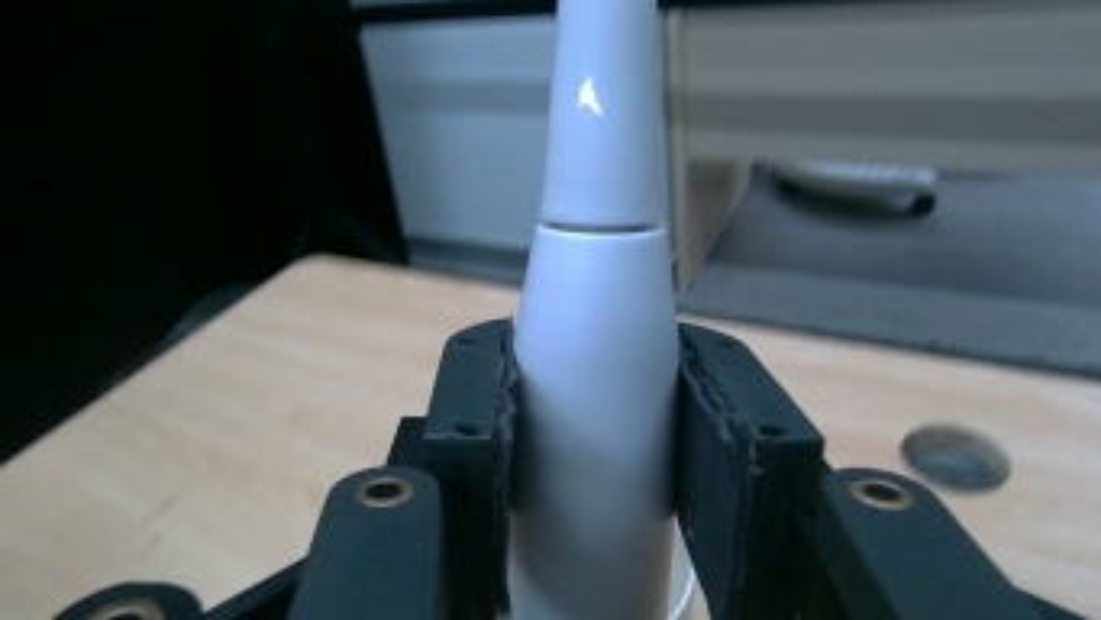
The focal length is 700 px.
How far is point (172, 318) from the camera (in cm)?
144.7
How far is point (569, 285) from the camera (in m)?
0.088
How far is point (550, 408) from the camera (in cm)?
9.1
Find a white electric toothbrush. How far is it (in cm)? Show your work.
Position in the image: (598, 305)
Edges: (514, 334), (676, 337)
Span in the image = sqrt((676 - 514)**2 + (337 - 334)**2) = 162 px
Physical span ~ 2.1 cm
Distance from the camera = focal length * physical span / span in the image = 700 * 2.1 / 162 = 9.1 cm
